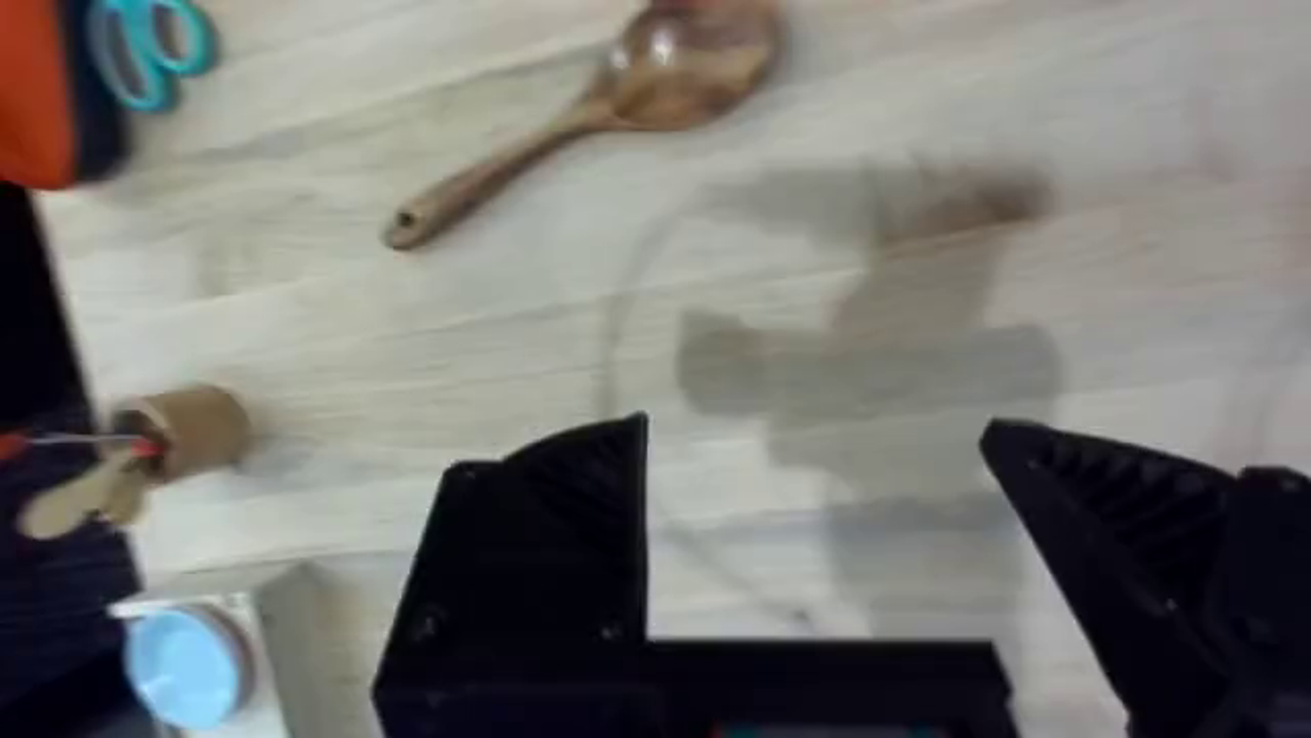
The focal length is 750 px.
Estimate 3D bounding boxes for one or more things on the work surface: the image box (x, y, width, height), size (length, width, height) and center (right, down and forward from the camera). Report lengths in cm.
1. brown cardboard cup: [111, 385, 139, 99], [5.7, 4.3, 5.5], [-30.1, 3.9, 48.4] cm

